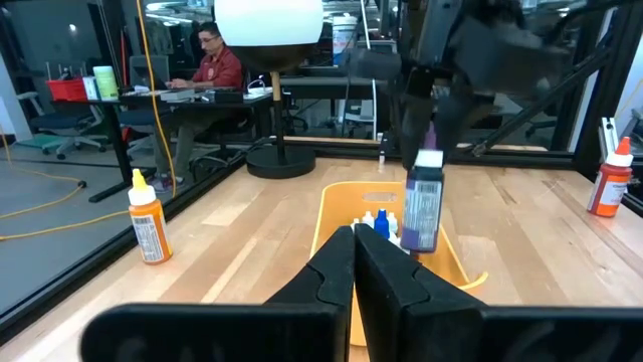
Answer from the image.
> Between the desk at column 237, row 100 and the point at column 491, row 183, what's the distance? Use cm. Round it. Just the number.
161
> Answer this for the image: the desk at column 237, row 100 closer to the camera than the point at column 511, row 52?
No.
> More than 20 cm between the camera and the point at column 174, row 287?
Yes.
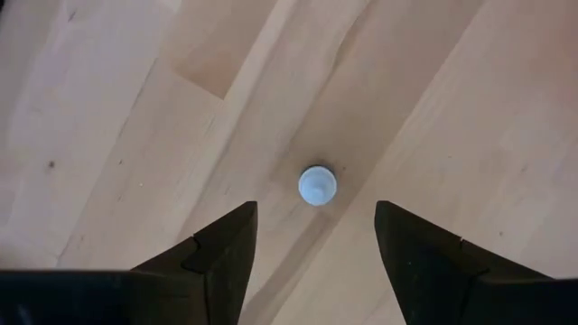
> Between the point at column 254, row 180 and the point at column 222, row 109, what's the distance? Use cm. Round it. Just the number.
4
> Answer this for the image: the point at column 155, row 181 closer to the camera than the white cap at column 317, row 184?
No.
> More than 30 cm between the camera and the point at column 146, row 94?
No.
